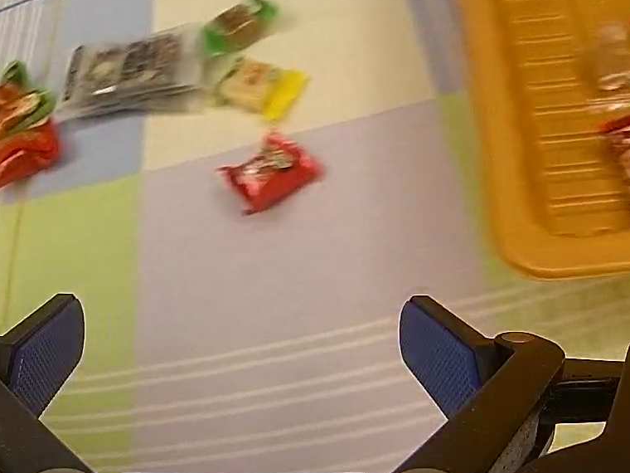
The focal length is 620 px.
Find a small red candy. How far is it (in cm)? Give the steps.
Location: (269, 173)
Edge pixels: (235, 193), (303, 148)
Apparent span = √((303 − 235)² + (193 − 148)²) = 82 px
Real span ≈ 3.7 cm
Depth = focal length × real span ÷ apparent span = 620 × 3.7 ÷ 82 = 28.0 cm
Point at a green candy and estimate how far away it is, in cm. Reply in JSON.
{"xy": [240, 21], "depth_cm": 32.5}
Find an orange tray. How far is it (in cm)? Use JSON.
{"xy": [485, 48], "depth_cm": 20.5}
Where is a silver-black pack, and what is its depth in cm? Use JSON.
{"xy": [133, 75], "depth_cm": 31.4}
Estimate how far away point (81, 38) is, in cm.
37.9
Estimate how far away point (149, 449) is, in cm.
22.6
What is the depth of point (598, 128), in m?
0.24
